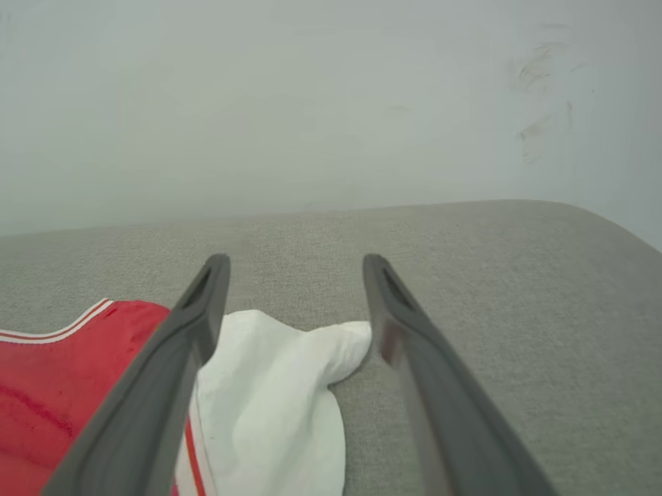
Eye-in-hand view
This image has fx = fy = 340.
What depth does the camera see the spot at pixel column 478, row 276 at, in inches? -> 11 in
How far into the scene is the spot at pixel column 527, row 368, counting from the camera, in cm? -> 22 cm
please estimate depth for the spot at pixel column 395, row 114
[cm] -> 52 cm
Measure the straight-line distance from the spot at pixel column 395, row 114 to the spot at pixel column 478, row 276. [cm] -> 32 cm
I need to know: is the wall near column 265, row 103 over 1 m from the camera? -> no
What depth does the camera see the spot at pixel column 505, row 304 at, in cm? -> 26 cm
